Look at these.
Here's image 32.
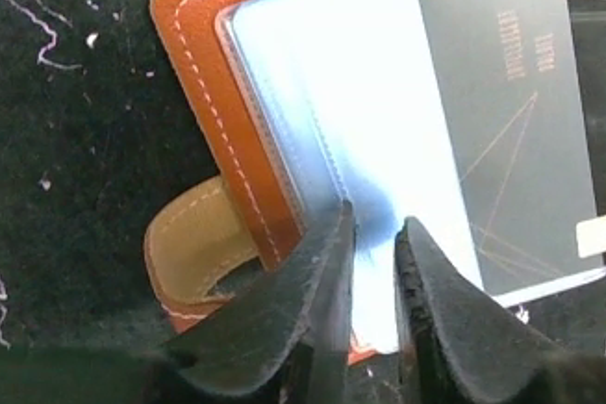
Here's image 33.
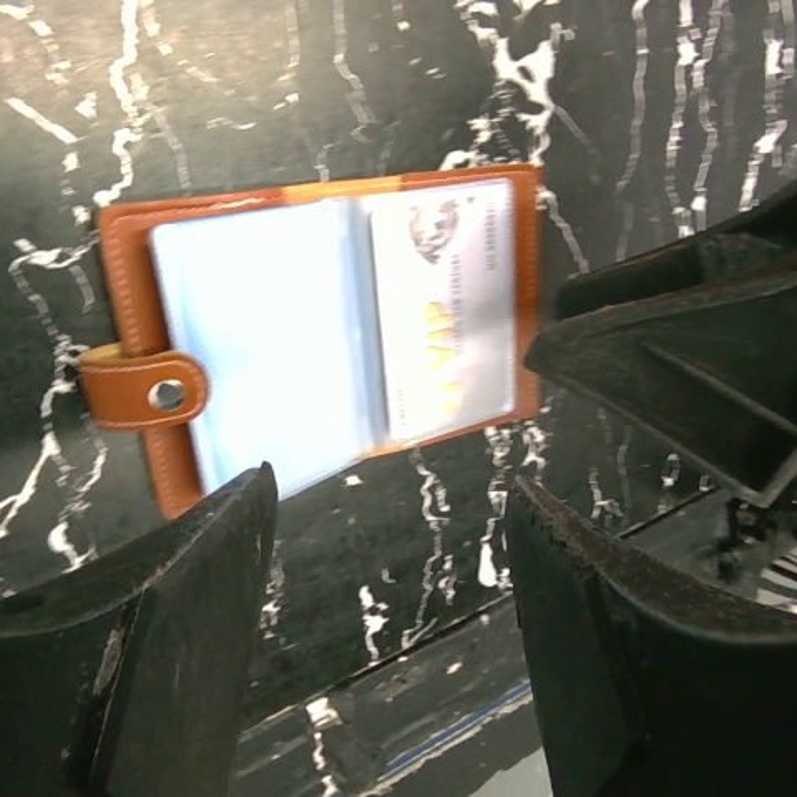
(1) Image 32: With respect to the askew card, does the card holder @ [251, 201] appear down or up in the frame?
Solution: down
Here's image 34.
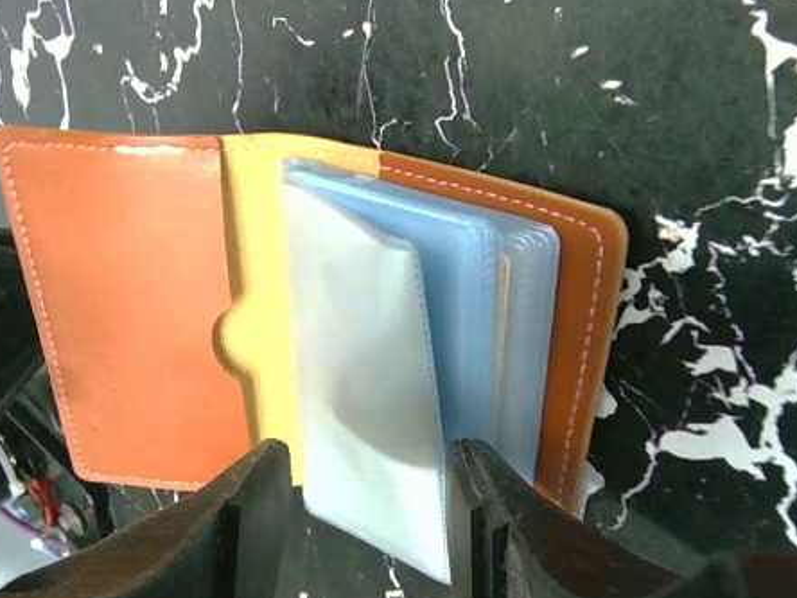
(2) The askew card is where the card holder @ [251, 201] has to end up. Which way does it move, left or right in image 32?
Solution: right
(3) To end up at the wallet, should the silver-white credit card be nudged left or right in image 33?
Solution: left
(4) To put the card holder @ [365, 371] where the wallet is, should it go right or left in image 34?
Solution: left
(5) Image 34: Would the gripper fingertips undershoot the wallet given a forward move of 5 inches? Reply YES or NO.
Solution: NO
